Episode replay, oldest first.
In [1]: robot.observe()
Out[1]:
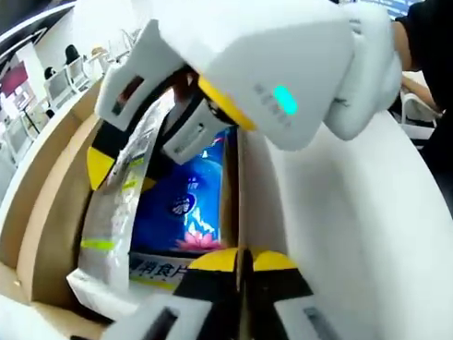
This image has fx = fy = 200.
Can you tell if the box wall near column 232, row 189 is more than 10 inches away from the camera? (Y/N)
N

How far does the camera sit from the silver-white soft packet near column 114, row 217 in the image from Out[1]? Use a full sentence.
The camera is separated from the silver-white soft packet near column 114, row 217 in the image from Out[1] by 5.4 inches.

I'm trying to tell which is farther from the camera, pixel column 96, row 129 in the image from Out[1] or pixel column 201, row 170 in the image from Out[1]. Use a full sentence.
Of pixel column 96, row 129 in the image from Out[1] and pixel column 201, row 170 in the image from Out[1], the one with the larger depth is pixel column 96, row 129 in the image from Out[1].

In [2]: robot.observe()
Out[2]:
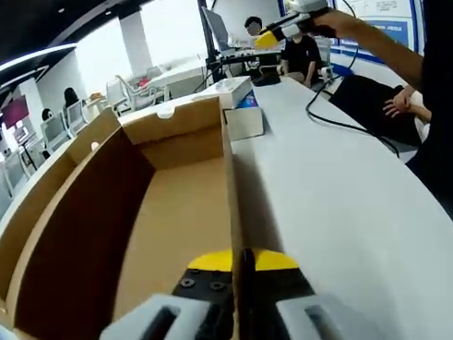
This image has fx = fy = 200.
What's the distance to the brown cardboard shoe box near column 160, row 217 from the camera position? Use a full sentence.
The brown cardboard shoe box near column 160, row 217 has a depth from the camera of 8.4 inches.

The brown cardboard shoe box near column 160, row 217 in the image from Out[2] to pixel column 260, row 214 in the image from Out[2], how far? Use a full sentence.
Measured in 3D, the distance from the brown cardboard shoe box near column 160, row 217 in the image from Out[2] to pixel column 260, row 214 in the image from Out[2] is 4.5 inches.

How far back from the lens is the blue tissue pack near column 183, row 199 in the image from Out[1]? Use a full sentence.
The blue tissue pack near column 183, row 199 in the image from Out[1] has a depth from the camera of 5.5 inches.

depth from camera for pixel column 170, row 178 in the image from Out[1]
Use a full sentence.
The distance between the lens and pixel column 170, row 178 in the image from Out[1] is 6.0 inches.

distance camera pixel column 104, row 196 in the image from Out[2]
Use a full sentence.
From where the picture was taken, pixel column 104, row 196 in the image from Out[2] is about 7.7 inches away.

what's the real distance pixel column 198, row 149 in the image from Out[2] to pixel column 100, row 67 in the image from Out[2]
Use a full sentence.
The actual distance between pixel column 198, row 149 in the image from Out[2] and pixel column 100, row 67 in the image from Out[2] is close to 214.7 inches.

